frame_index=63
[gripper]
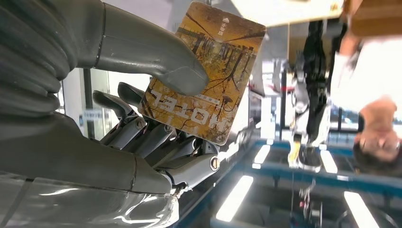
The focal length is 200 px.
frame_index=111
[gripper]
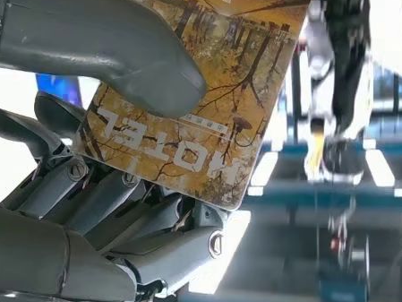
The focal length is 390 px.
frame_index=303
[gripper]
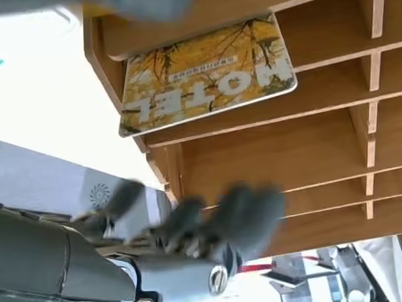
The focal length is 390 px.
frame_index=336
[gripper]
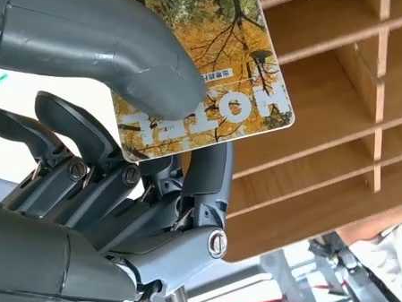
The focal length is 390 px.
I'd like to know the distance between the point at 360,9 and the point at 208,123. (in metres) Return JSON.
{"result_m": 0.08}
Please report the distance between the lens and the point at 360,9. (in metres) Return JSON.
{"result_m": 0.16}
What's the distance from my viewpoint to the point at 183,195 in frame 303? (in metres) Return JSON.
{"result_m": 0.23}
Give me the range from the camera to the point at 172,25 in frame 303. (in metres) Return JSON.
{"result_m": 0.15}
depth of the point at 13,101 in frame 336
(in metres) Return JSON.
{"result_m": 0.24}
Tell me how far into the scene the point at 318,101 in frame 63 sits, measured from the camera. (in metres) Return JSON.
{"result_m": 1.89}
